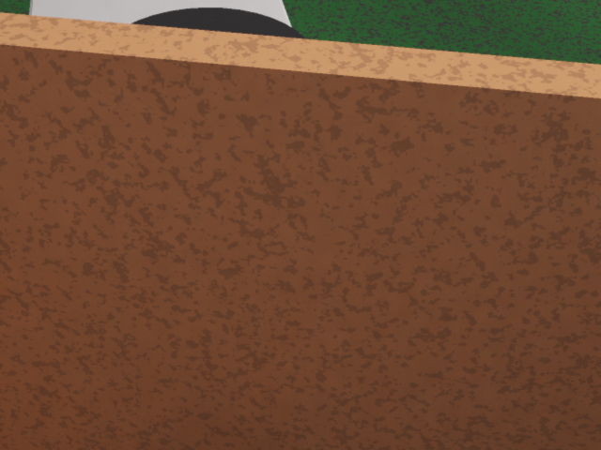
Pick the nearer of the spot at (109, 200) and the spot at (323, 30).
Answer:
The spot at (109, 200) is nearer.
If you measured from the camera, how much farther would the spot at (537, 336) be than the spot at (383, 111)?
Answer:
Estimated 3.0 cm.
Guess how far the spot at (165, 167) is from the lens.
Answer:
16.3 cm, roughly.
Find the depth of the spot at (449, 153).
Answer:
It's 15.3 cm away.
